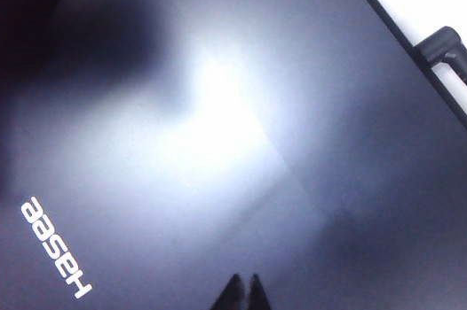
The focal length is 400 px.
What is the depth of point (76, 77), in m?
0.176
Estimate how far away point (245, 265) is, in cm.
16.2
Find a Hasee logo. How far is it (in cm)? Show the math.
Pixel: (55, 246)
Edges: (27, 203), (84, 293)
Size in pixels = √((84 - 27)² + (293 - 203)²) = 107 px
Physical size ≈ 4.8 cm
Distance = focal length · physical size / size in pixels = 400 · 4.8 / 107 = 17.9 cm
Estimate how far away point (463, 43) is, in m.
0.169
